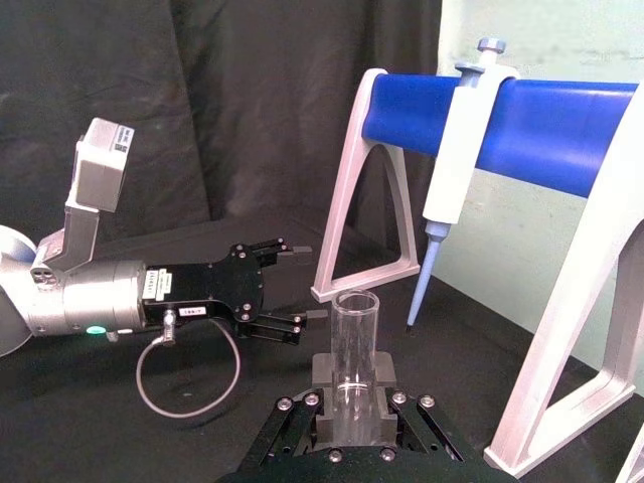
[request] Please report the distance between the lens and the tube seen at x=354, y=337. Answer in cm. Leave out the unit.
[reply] 14.2
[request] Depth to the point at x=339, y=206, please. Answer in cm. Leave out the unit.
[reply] 47.9
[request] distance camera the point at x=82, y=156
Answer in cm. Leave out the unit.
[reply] 21.7
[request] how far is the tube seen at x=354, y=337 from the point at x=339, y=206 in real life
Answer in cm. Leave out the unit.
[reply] 34.6
